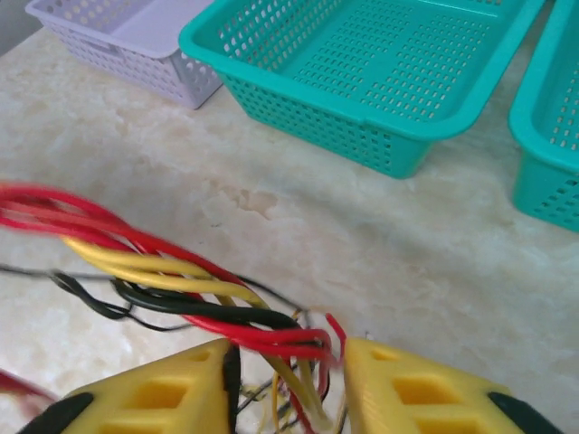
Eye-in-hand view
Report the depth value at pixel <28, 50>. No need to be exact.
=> Close to 54 centimetres.
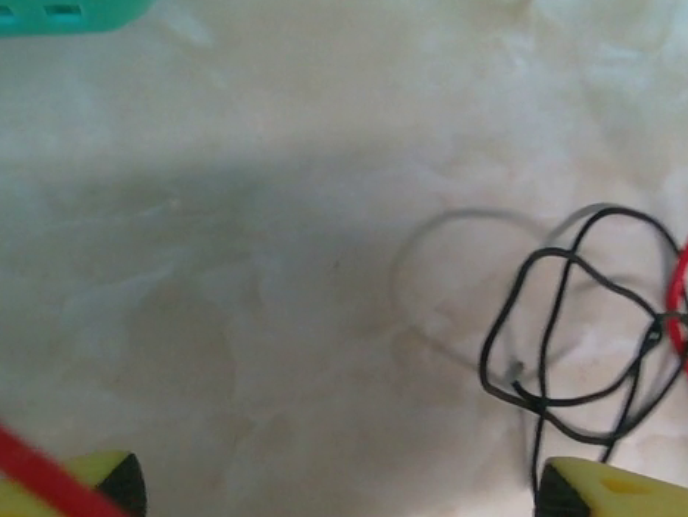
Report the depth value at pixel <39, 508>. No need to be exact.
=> Close to 7 centimetres.
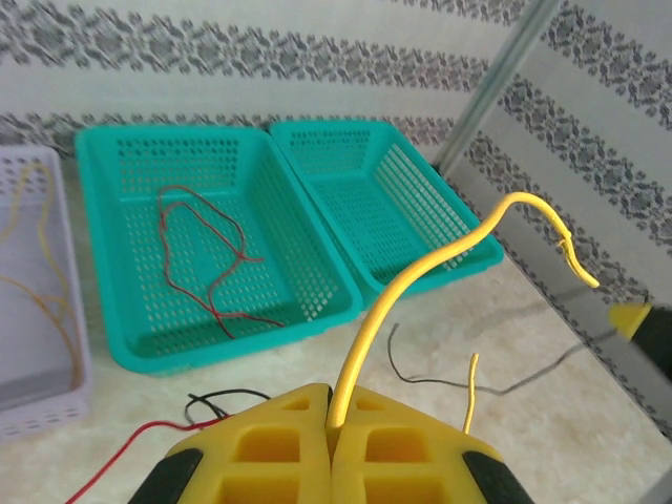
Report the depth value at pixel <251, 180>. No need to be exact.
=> Close to 65 centimetres.
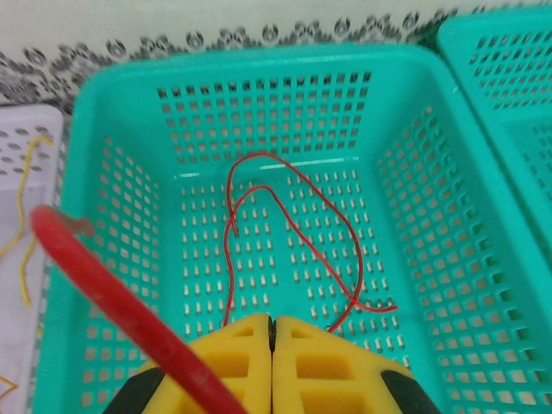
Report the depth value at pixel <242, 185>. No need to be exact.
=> Close to 31 centimetres.
